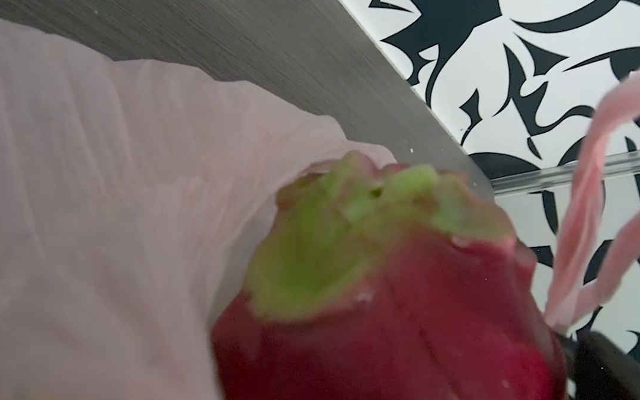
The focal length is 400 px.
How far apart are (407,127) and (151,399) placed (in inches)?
22.37

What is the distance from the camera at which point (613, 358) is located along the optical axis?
0.079 meters

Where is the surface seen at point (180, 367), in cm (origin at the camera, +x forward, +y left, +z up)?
(10.3, 3.0, -3.4)

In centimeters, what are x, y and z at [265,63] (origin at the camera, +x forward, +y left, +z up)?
(39.4, 5.2, 12.8)

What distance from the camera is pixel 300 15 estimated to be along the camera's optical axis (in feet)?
1.454

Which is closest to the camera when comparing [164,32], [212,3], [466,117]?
[164,32]

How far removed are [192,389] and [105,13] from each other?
27.2 centimetres

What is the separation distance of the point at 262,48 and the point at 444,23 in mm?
315

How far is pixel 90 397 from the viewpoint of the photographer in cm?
19.7

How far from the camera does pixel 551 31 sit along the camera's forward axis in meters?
0.534

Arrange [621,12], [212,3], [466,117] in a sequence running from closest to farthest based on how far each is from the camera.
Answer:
[212,3] < [621,12] < [466,117]

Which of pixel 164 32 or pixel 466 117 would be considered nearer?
pixel 164 32

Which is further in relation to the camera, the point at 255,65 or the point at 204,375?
the point at 255,65

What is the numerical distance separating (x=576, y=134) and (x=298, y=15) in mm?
639

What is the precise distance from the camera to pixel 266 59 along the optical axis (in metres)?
0.396

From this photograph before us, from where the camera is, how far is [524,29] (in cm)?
54.1

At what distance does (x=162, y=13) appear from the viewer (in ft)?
1.041

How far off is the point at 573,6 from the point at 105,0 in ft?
1.846

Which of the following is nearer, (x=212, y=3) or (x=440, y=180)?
(x=440, y=180)

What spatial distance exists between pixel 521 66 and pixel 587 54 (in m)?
0.102

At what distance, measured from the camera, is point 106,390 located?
0.652 ft

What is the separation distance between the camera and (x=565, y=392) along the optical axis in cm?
8.8

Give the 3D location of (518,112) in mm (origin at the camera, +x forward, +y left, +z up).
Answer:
(710, -387, 158)
